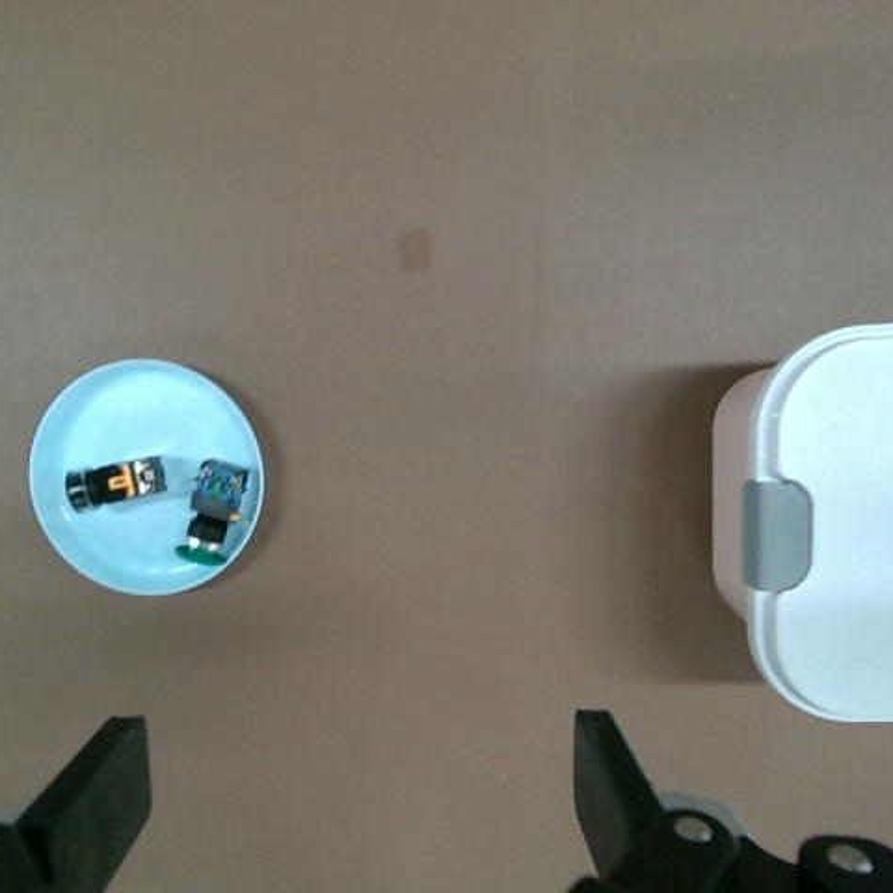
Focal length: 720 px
> Does the plate surpass 40 centimetres in width?
no
> Let me check the distance from the switch seen at (x=118, y=482) to the plate seen at (x=90, y=419). No need to be exact. Don't use digits.
six centimetres
